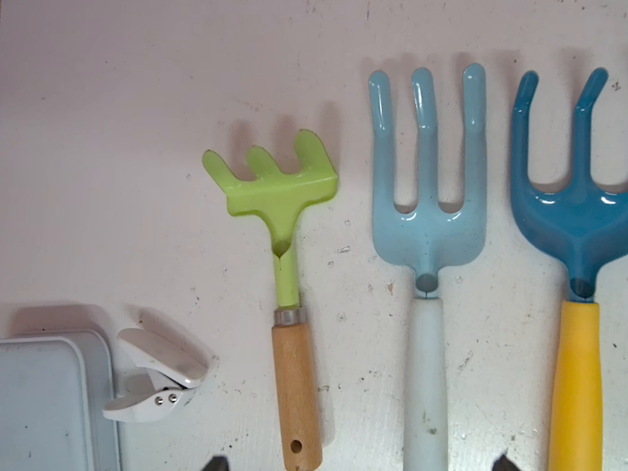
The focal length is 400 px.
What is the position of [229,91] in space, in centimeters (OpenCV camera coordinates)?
(-5.2, -8.5, 26.8)

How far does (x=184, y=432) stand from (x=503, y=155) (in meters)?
0.26

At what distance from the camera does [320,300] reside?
0.25 metres

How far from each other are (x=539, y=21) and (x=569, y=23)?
1.5 cm

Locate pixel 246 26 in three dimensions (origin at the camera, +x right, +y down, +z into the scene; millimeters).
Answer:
(-41, -123, 265)

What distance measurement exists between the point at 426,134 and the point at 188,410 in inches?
8.83

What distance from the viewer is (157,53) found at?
0.28 m

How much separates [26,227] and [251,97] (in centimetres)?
19.1

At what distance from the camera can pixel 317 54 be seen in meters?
0.25

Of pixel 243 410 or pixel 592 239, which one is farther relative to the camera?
pixel 243 410

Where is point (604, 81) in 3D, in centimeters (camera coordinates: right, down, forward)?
(14.8, -7.3, 19.3)

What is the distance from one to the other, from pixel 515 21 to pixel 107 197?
27.7 cm

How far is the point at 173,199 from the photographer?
0.28 m

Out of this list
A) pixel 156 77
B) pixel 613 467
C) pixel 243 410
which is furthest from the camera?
pixel 156 77

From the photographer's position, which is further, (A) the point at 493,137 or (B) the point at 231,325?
(B) the point at 231,325

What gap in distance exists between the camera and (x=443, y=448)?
0.675ft

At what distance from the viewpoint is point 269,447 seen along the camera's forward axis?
10.09 inches

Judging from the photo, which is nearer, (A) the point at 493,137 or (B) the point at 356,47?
(A) the point at 493,137

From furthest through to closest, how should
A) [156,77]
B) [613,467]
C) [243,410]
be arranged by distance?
[156,77] > [243,410] > [613,467]

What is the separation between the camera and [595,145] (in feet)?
0.67

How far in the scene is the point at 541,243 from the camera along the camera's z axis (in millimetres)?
206

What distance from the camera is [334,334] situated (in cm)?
24.5

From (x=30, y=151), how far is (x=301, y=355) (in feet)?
0.80
